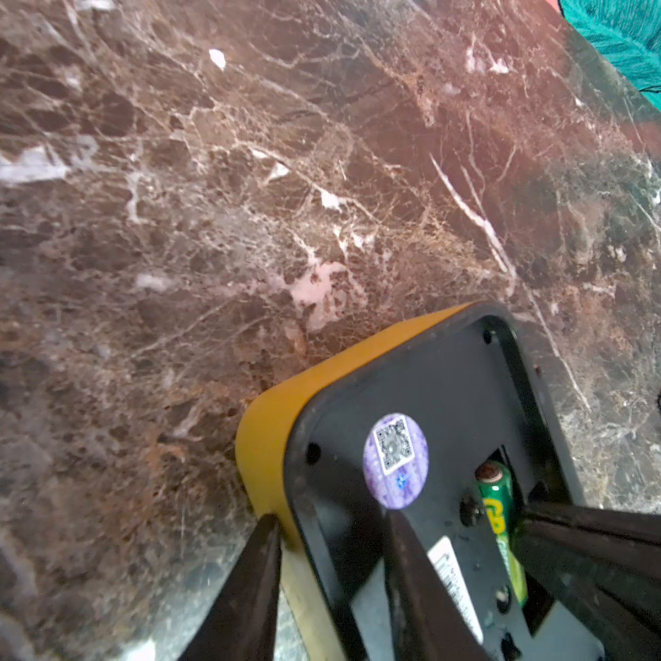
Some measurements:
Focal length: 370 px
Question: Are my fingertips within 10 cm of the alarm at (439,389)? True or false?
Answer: true

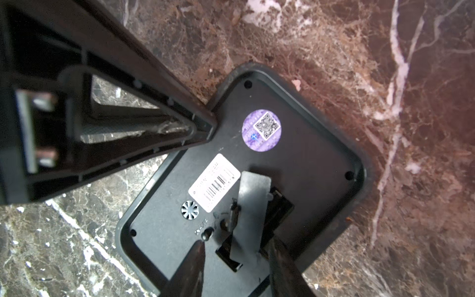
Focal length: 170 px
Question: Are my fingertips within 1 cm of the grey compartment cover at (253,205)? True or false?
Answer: false

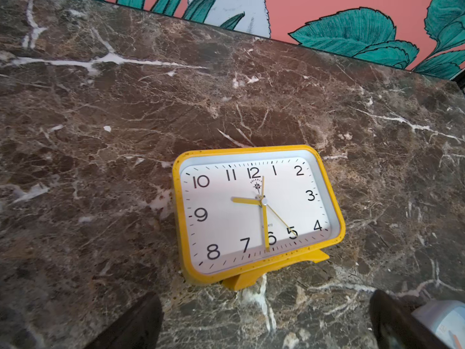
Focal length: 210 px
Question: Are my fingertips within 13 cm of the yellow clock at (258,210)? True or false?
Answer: true

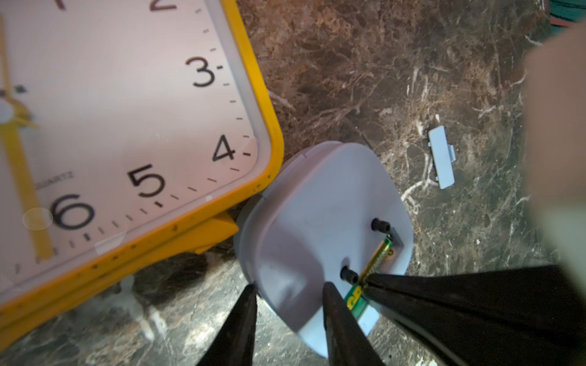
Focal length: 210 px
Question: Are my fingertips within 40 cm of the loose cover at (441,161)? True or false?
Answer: true

